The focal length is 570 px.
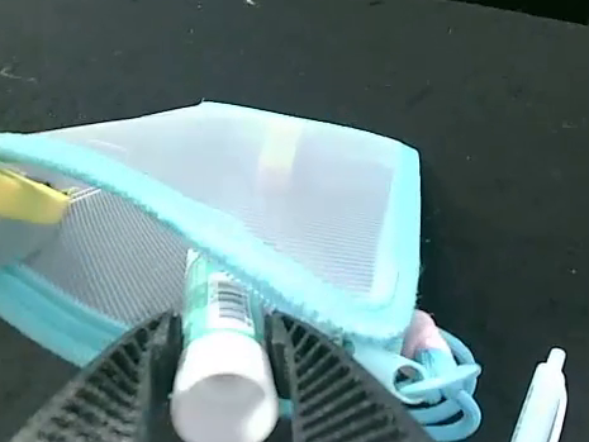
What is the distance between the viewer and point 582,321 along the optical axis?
0.815 ft

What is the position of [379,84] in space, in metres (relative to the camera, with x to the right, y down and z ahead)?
(0.052, -0.084, 0.354)

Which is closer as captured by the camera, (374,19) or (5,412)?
(5,412)

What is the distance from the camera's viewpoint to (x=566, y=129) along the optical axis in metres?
0.325

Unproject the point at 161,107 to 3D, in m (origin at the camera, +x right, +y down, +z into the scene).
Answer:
(-0.080, -0.069, 0.344)

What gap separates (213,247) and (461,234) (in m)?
0.171

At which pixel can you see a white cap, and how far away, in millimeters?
(222,370), 111 millimeters

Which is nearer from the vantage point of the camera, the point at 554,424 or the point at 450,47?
the point at 554,424

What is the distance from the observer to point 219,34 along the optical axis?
391 millimetres

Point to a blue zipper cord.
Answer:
[443, 386]

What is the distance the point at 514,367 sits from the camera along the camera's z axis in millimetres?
235

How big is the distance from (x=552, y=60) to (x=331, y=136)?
0.172m

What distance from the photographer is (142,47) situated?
15.08 inches

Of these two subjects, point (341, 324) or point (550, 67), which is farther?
point (550, 67)

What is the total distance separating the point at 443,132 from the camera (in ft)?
1.068

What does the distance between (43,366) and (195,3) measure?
0.941 feet

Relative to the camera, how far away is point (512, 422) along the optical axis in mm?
221

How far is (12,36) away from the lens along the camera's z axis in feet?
1.296

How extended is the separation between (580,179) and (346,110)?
13.0 centimetres
